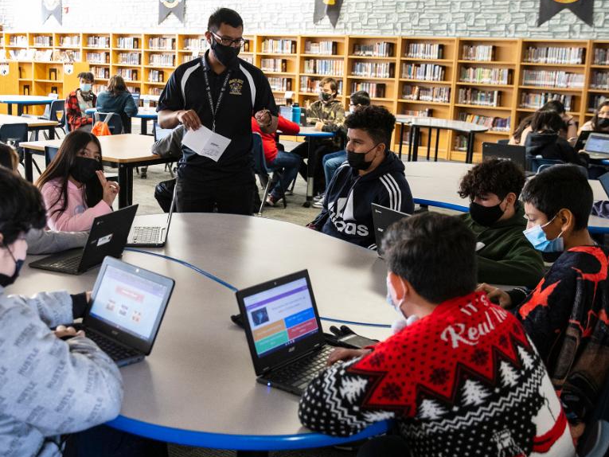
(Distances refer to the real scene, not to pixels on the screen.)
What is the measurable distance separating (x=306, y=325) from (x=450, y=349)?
0.50 metres

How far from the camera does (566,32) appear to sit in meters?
9.28

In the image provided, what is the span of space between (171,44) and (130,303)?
11833 millimetres

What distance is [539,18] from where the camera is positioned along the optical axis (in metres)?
9.43

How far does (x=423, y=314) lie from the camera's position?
1.44 meters

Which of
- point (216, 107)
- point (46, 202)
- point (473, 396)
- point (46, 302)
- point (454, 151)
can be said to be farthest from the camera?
point (454, 151)

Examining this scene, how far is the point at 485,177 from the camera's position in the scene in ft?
8.81

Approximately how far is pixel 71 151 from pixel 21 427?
5.48 feet

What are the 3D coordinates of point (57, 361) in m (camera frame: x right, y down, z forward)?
(-0.47, 0.25, 1.31)

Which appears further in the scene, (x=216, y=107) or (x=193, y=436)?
(x=216, y=107)

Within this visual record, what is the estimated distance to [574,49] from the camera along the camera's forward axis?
30.4 feet

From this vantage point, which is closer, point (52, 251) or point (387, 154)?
point (52, 251)

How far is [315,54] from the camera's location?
11252mm

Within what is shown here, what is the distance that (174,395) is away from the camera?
1498mm

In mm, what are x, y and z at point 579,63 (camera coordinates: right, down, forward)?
(3581, -2156, 9242)

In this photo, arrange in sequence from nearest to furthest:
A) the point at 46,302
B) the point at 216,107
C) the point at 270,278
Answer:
the point at 46,302 → the point at 270,278 → the point at 216,107

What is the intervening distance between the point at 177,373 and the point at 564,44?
356 inches

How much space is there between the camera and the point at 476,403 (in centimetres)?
132

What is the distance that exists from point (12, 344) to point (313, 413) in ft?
1.89

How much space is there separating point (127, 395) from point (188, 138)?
2001mm

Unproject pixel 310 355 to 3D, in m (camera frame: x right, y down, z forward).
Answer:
(0.02, 0.31, 1.72)

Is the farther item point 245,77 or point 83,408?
point 245,77

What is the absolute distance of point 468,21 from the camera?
32.6ft
